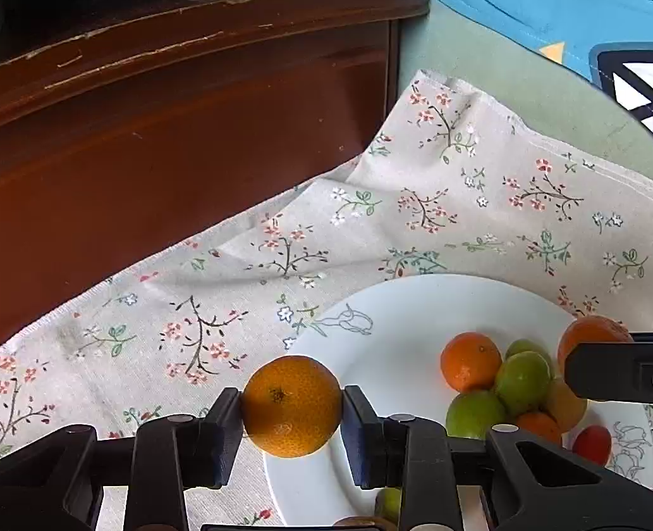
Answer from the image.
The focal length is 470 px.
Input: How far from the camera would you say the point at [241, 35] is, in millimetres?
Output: 241
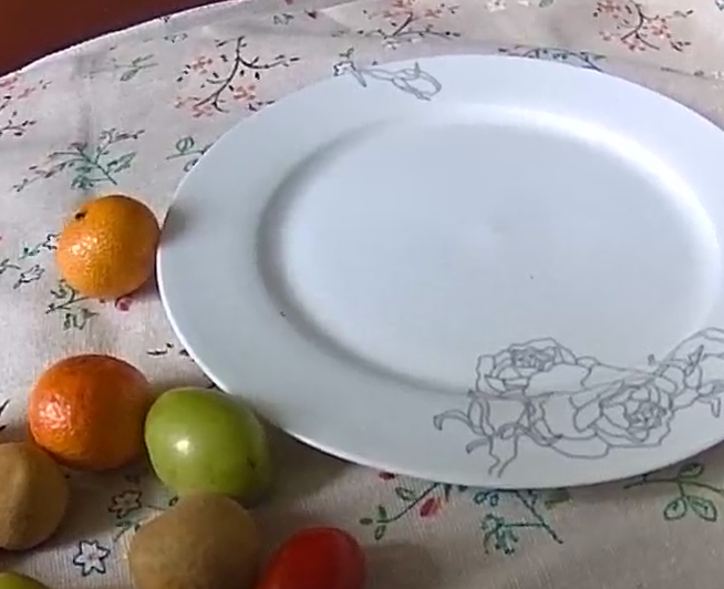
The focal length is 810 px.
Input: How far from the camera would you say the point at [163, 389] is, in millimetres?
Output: 228
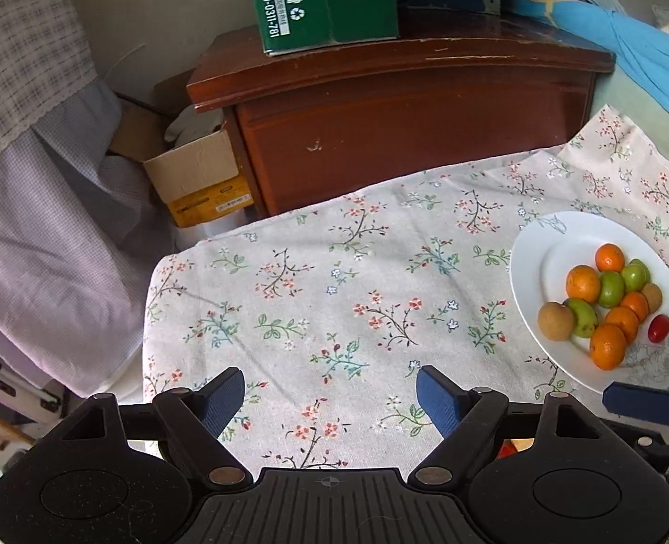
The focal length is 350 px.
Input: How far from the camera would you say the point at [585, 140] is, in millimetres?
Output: 348
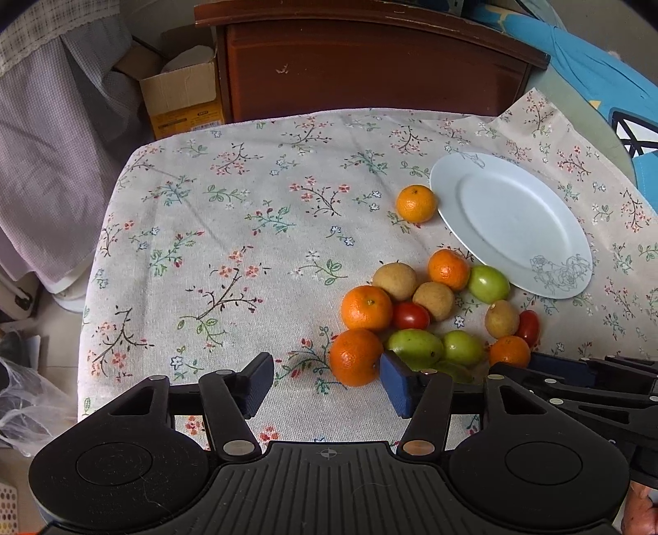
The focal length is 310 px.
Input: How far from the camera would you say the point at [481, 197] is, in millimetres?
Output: 285
